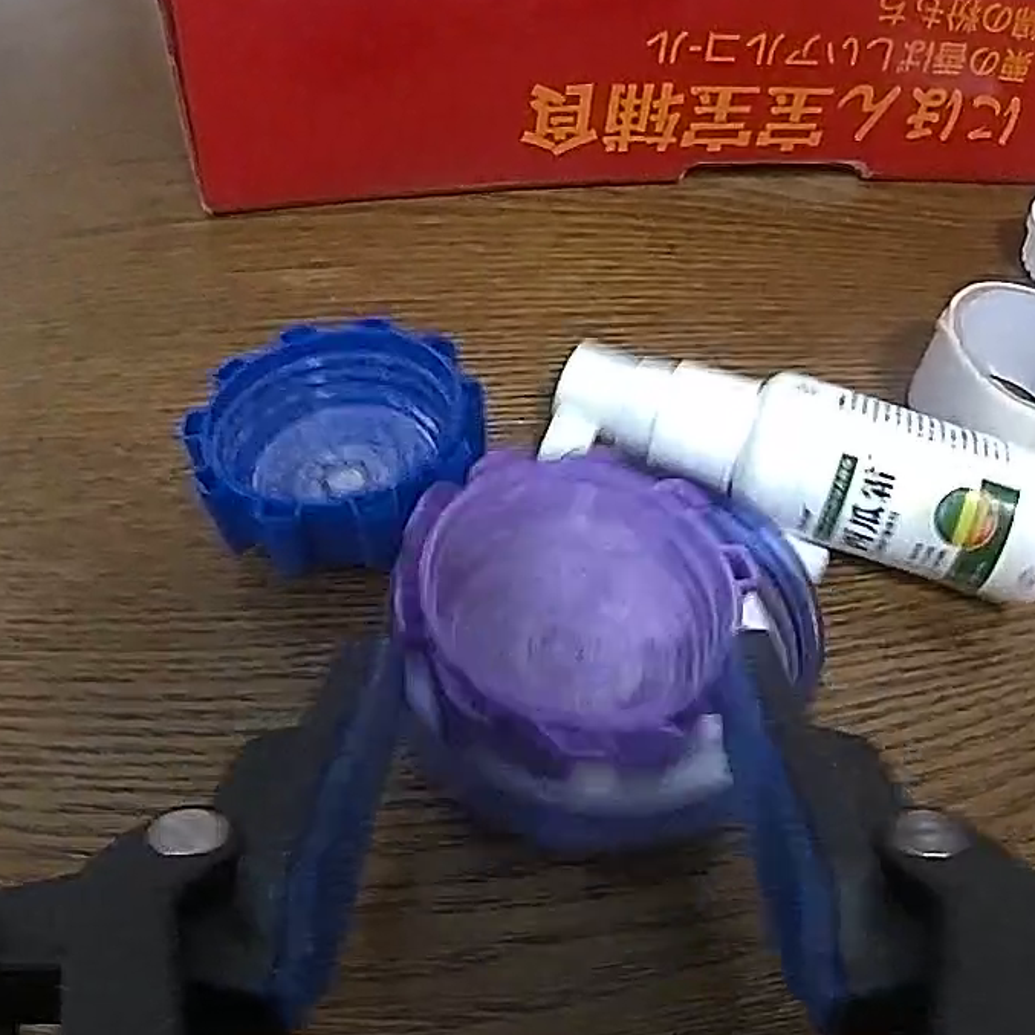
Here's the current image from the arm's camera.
The way the purple lid at pixel (564, 601) must go, vertically in the frame, to land at the blue lid at pixel (318, 436) is up.
To be horizontally centred in the photo, the blue lid at pixel (318, 436) would need to move right.
The horizontal direction the purple lid at pixel (564, 601) must move in the image to reach the blue lid at pixel (318, 436) is left.
